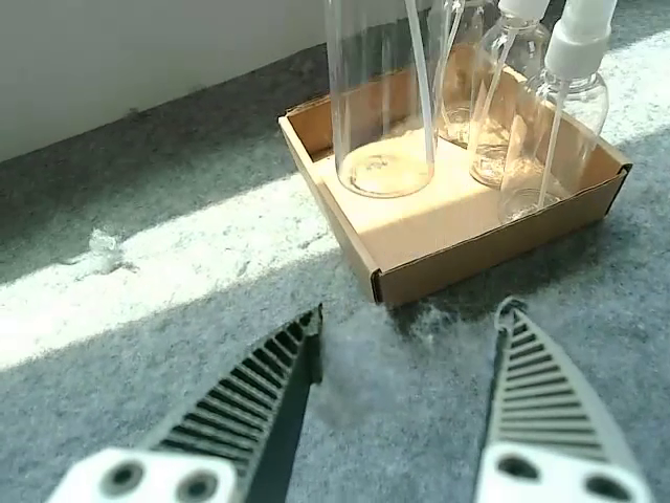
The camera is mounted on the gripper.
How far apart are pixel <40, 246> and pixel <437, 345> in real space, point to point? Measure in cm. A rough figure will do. Around 29 cm
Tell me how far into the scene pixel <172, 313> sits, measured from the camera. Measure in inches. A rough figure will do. Around 11 in
